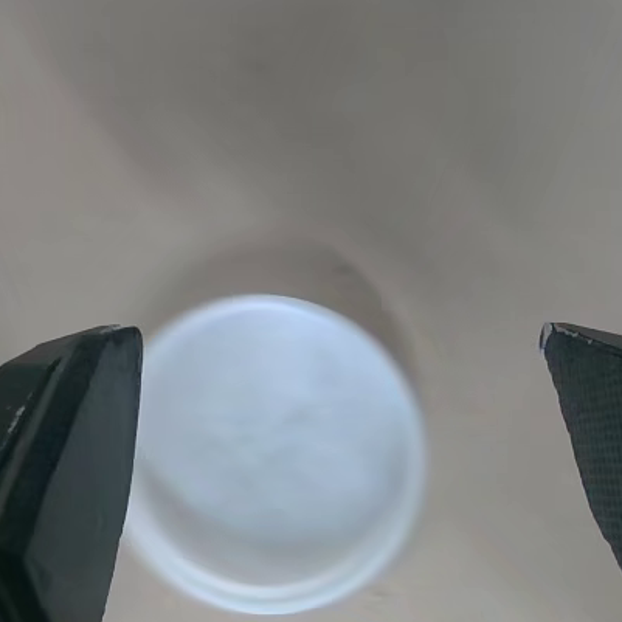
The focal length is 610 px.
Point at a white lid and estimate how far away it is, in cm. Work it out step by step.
Position in the image: (273, 449)
Edge pixels: (265, 613), (297, 300)
Size in the image = √((297 - 265)² + (613 - 300)²) = 315 px
True size ≈ 6.6 cm
Distance = focal length × true size / size in the image = 610 × 6.6 / 315 = 12.8 cm
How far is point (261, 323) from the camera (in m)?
0.14
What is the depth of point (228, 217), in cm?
14.1
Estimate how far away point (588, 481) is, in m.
0.09
